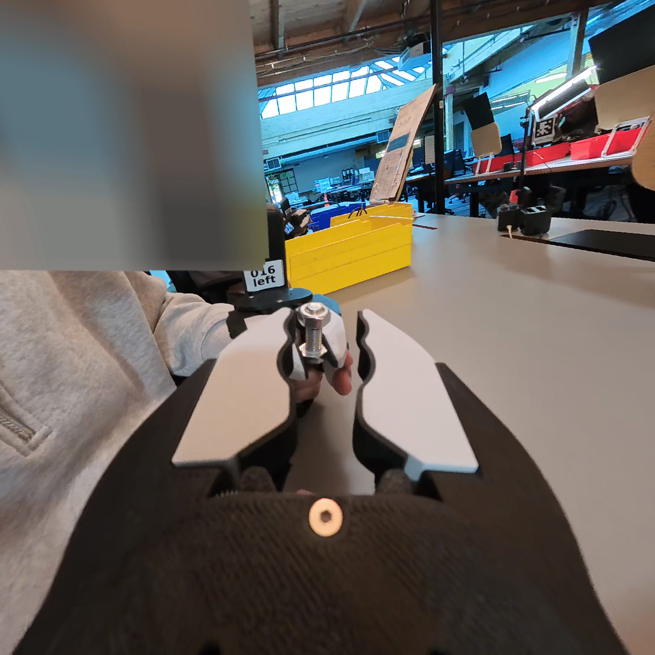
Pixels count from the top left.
point 471,186 depth (from camera) (cm) ... 270.7
point 272,4 depth (from camera) (cm) ... 392.1
point 471,105 depth (from camera) (cm) ... 227.9
point 408,375 depth (from camera) (cm) ... 9.0
point 375,285 depth (from camera) (cm) ... 58.3
point 460,310 depth (from camera) (cm) ... 41.2
